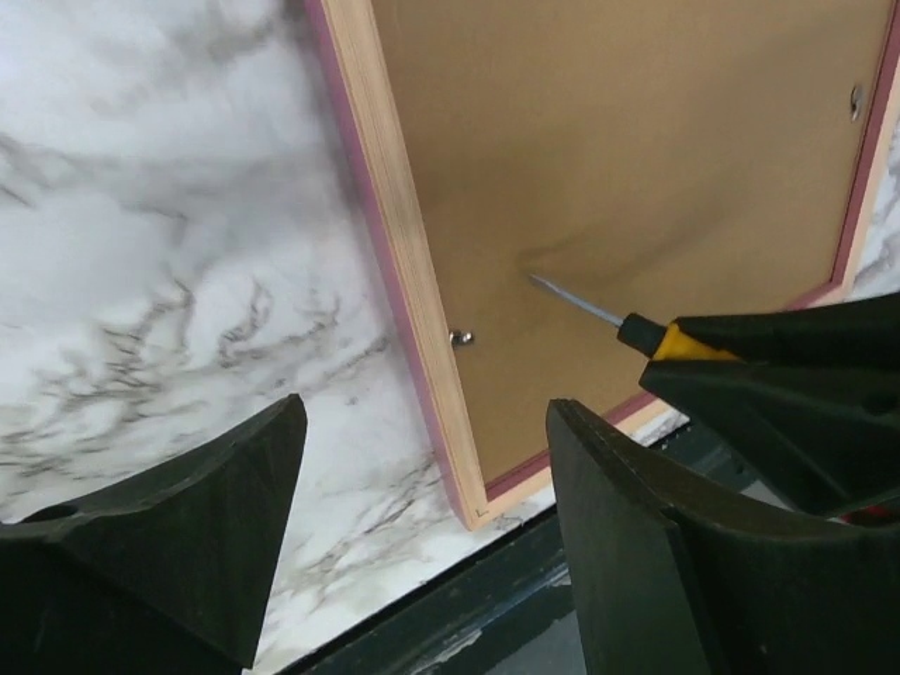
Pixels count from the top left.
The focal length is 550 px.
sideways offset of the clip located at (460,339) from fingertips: right 0.009m
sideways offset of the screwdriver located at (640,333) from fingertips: right 0.080m
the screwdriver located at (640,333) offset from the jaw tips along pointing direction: 0.062m
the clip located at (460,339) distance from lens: 0.251m
